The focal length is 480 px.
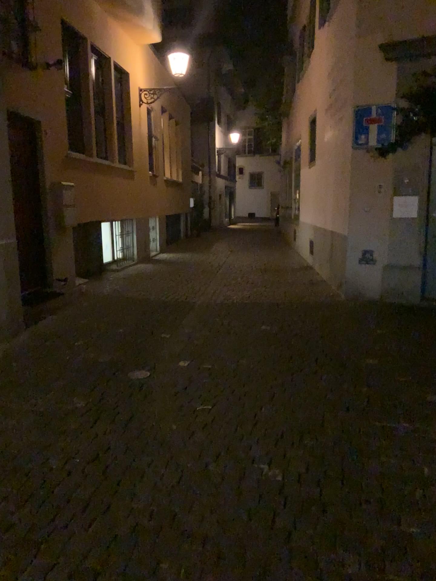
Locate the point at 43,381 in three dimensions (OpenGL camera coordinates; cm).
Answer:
(-139, -78, -387)

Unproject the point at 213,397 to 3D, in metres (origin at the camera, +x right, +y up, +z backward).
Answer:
(-0.03, -0.86, -3.69)

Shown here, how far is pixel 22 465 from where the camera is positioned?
271 cm

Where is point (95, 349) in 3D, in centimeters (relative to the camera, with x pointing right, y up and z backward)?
(-118, -64, -469)

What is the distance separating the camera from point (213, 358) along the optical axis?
453 cm

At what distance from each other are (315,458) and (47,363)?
2540mm

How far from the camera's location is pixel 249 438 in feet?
10.1

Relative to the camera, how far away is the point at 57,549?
2.09 meters

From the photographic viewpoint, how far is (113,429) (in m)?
3.17

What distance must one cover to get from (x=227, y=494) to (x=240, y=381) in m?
1.51

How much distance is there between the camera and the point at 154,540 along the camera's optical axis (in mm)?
2170

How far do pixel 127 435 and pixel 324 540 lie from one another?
141cm

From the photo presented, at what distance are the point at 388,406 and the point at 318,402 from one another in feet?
1.62

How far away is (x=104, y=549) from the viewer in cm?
210

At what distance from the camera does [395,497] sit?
247 centimetres

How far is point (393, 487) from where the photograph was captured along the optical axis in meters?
2.54
